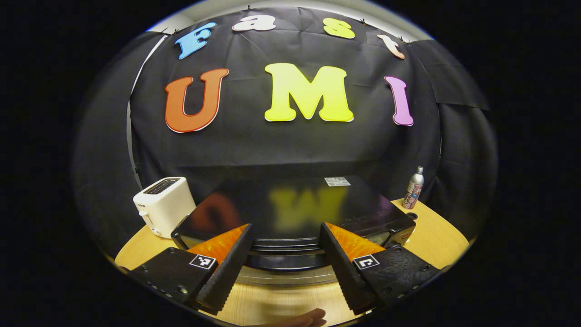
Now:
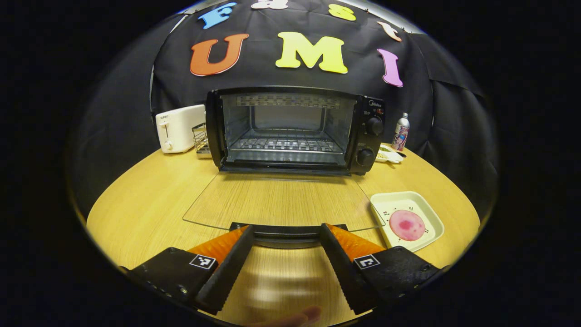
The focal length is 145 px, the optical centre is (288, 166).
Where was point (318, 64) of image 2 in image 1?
[319, 112]
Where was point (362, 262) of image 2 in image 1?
on the gripper
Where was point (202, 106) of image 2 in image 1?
[184, 182]
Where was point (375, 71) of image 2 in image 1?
[384, 112]
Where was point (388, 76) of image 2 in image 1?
[398, 114]
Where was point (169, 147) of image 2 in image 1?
[158, 233]
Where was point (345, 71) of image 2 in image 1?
[350, 117]
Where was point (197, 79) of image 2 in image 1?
[176, 136]
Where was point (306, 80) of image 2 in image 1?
[304, 137]
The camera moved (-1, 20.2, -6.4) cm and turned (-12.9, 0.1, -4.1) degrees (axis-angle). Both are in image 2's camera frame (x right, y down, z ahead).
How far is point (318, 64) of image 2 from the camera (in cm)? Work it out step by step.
In image 1: (319, 112)
Lens distortion: too large to triangulate
Estimated depth ≈ 47.7 cm
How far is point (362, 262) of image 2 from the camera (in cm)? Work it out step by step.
In image 1: it moves with the camera, so can't triangulate
Estimated depth ≈ 6.1 cm
